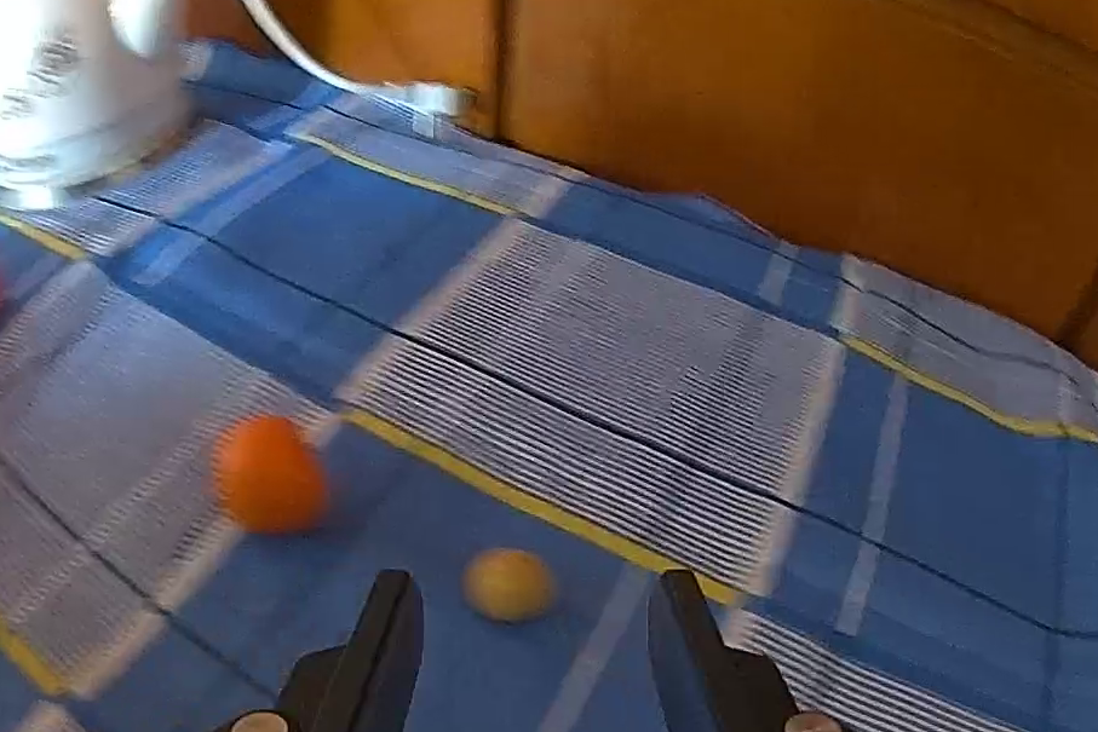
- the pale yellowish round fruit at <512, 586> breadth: 2.9 centimetres
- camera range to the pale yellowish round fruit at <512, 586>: 22.8 centimetres
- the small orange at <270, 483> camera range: 23.0 centimetres
